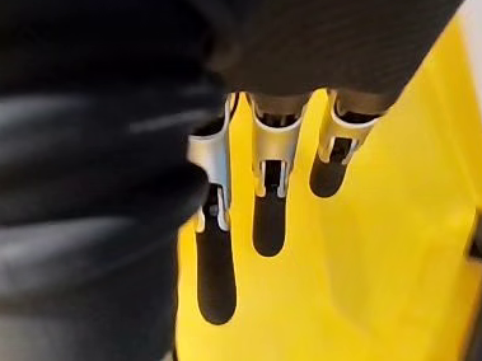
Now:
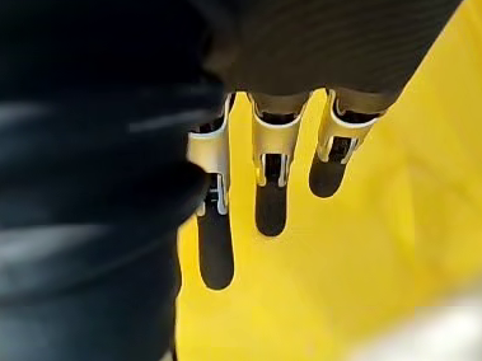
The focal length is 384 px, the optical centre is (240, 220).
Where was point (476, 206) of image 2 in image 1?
[419, 228]
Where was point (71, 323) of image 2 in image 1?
on the gripper
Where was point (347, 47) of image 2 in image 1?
on the gripper
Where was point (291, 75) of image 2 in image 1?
on the gripper
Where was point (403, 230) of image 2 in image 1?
[330, 258]
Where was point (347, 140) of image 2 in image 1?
on the gripper
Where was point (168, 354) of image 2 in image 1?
on the gripper
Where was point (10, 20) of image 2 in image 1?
on the gripper
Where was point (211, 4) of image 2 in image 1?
on the gripper
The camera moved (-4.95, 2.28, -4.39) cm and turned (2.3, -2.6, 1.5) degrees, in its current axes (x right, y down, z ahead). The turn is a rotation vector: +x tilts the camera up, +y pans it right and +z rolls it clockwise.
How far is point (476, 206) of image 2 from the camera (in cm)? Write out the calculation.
In image 1: (419, 228)
Lens distortion: small
Without the rotation = (419, 228) rotated by (-2.3, 2.6, -1.5) degrees = (441, 239)
Disparity in x = 441 − 476 = -35 px
Pixels from centre = 441 − 240 = 201 px
Depth = (focal length × move right − pixels from centre × move ahead) / disparity = (384 × (-4.95) − 201 × (-4.39)) / (-35) = (-1900.8 − (-882.39)) / (-35) = -1018.41 / (-35) = 29.1 cm
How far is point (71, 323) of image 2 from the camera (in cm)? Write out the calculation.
In image 1: it moves with the camera, so can't triangulate
Estimated depth ≈ 5.5 cm
